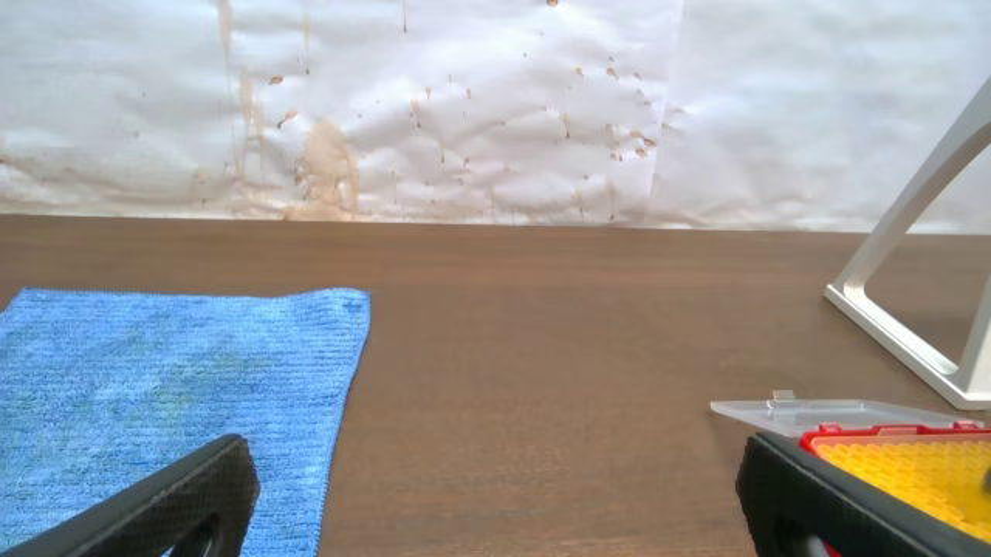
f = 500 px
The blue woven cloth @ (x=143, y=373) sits 36 cm from the gripper's fingertips.
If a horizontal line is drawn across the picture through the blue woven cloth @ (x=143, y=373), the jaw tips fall below it.
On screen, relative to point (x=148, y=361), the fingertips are lower.
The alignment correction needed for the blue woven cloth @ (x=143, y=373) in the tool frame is 26 cm to the left and 15 cm down.
